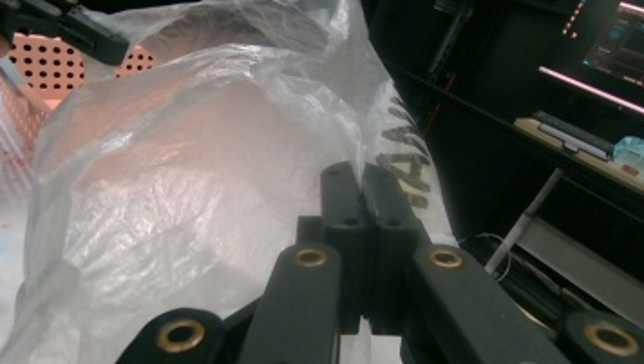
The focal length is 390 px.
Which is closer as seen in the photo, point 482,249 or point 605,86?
point 605,86

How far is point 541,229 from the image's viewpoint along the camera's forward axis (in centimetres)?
154.1

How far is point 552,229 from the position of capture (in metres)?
1.52

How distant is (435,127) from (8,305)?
78.85 inches

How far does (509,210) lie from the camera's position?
1.64m

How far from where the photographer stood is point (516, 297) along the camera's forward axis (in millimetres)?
1680

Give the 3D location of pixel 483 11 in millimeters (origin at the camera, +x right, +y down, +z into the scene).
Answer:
(770, -810, 1864)

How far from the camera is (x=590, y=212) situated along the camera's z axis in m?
1.43

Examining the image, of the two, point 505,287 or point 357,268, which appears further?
point 505,287

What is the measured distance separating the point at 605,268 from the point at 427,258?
5.650 feet

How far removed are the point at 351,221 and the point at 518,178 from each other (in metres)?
1.73

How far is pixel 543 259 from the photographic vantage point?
5.103ft

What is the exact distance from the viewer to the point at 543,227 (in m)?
1.54

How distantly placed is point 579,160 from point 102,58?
1.07 metres

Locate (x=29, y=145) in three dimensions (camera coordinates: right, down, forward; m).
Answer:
(-0.306, -0.038, 0.409)

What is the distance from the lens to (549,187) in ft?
4.83

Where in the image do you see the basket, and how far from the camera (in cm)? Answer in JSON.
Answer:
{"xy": [49, 71], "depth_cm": 48.9}

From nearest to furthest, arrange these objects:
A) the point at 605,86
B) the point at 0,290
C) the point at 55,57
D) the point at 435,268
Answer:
the point at 435,268 → the point at 0,290 → the point at 55,57 → the point at 605,86
